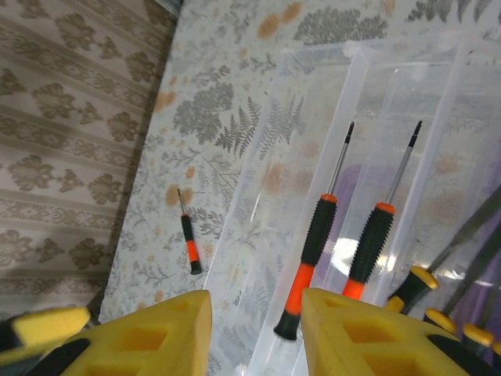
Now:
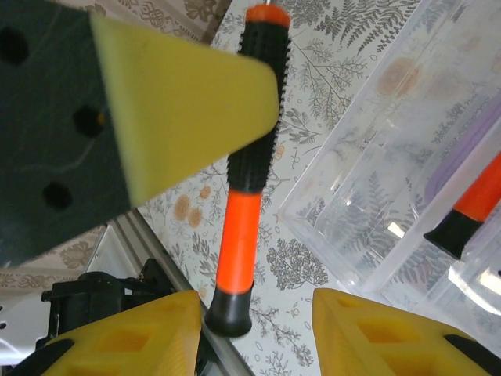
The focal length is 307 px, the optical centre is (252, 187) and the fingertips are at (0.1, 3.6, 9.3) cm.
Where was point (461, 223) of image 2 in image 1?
[289, 318]
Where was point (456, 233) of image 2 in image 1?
[288, 325]
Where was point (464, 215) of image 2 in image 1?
[290, 311]
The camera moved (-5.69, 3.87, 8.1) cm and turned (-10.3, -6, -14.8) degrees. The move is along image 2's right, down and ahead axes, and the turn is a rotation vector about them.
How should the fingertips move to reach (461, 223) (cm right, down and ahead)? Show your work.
Same point in image 1: (289, 318)
Lens distortion: small
Without the rotation = (289, 318) rotated by (10.3, 6, 14.8) degrees = (292, 267)
Parallax in x = 292 - 461 = -169 px
Pixels from centre = 292 - 252 = 40 px
Depth = (focal length * move right - pixels from centre * move ahead) / parallax = (307 * (-5.69) - 40 * 8.1) / (-169) = (-1746.83 - 324) / (-169) = -2070.83 / (-169) = 12.3 cm
Right of the camera = (x - centre x) * depth / focal length = (461 - 252) * 12.3 / 307 = 8.4 cm
Down from the camera = (y - centre y) * depth / focal length = (223 - 187) * 12.3 / 307 = 1.4 cm
Offset = (right, down, depth) - fingertips = (8.4, 1.4, 12.3) - (0.1, 3.6, 9.3) = (8.3, -2.2, 3.0) cm
Between the fingers? no
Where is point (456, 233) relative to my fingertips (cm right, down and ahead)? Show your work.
Same point in image 1: (288, 325)
Lens distortion: small
Without the rotation = (288, 325) rotated by (10.3, 6, 14.8) degrees = (289, 273)
Parallax in x = 289 - 456 = -167 px
Pixels from centre = 289 - 252 = 37 px
Depth = (focal length * move right - pixels from centre * move ahead) / parallax = (307 * (-5.69) - 37 * 8.1) / (-167) = (-1746.83 - 299.7) / (-167) = -2046.53 / (-167) = 12.3 cm
Right of the camera = (x - centre x) * depth / focal length = (456 - 252) * 12.3 / 307 = 8.2 cm
Down from the camera = (y - centre y) * depth / focal length = (233 - 187) * 12.3 / 307 = 1.8 cm
Offset = (right, down, depth) - fingertips = (8.2, 1.8, 12.3) - (0.1, 3.6, 9.3) = (8.1, -1.8, 3.0) cm
Between the fingers? no
